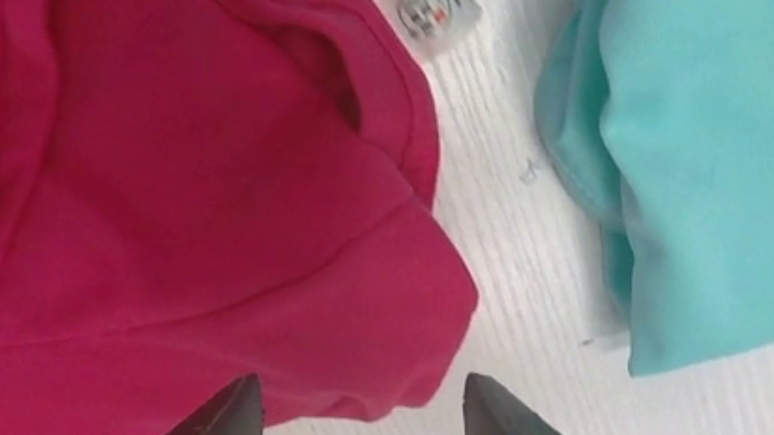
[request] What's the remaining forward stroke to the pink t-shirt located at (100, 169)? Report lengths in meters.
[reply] Approx. 0.081 meters.
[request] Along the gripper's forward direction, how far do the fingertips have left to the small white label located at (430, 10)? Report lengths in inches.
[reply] Approx. 4.5 inches.
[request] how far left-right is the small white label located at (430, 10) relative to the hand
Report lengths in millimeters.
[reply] Right by 19 millimeters.
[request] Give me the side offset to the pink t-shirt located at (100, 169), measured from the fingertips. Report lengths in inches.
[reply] Left by 3.0 inches.
